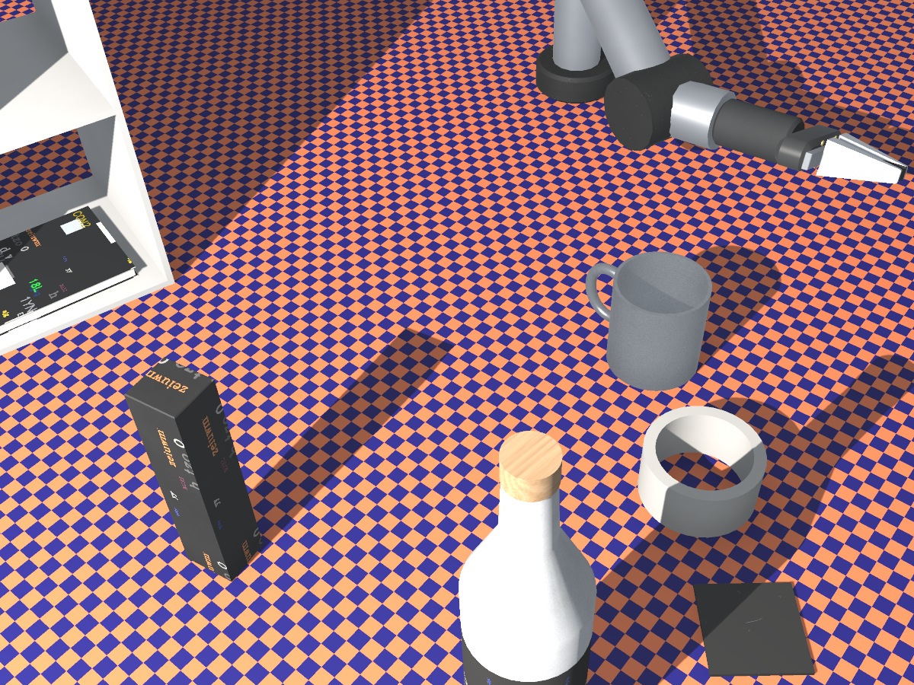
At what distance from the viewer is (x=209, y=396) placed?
681 mm

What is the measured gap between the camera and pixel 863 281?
1.01 m

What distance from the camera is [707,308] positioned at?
2.865ft

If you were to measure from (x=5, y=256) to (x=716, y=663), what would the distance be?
790 mm

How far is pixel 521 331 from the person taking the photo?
3.200 ft

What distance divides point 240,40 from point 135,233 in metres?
0.43

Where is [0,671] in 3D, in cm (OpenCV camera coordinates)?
(-33.1, 23.9, 74.5)

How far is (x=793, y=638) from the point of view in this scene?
738mm

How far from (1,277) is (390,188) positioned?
1.356 ft

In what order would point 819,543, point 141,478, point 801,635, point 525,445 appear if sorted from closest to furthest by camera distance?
point 525,445 < point 801,635 < point 819,543 < point 141,478

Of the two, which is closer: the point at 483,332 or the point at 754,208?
the point at 483,332

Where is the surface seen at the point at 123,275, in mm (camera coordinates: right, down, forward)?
(-335, -68, 1034)

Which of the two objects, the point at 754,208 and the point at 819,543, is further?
the point at 754,208

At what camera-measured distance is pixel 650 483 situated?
0.80m

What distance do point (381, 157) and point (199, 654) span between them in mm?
630

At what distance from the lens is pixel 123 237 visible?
1088 millimetres

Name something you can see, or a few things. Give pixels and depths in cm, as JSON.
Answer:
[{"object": "bottle", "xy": [527, 580], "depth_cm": 52.4}]

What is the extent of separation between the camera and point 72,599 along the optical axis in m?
0.79
